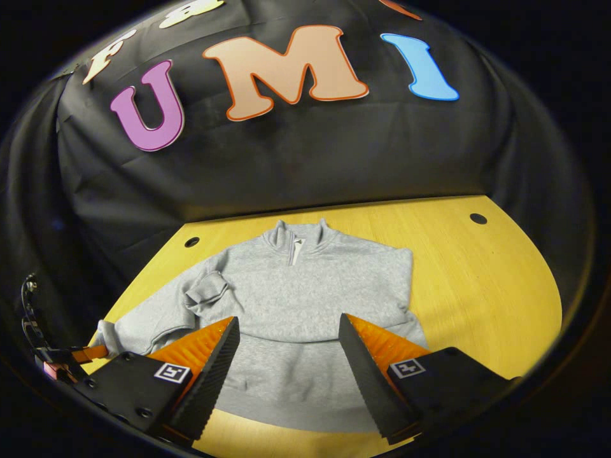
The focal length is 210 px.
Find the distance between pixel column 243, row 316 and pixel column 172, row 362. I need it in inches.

10.3

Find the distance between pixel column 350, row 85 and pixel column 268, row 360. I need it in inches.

26.8

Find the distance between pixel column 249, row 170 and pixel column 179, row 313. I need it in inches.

17.8

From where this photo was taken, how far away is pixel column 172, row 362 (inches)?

2.6

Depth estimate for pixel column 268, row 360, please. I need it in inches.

9.4

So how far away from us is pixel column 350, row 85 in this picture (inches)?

15.5

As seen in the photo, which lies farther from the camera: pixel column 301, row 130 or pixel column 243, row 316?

pixel column 301, row 130

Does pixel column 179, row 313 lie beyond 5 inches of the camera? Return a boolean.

true

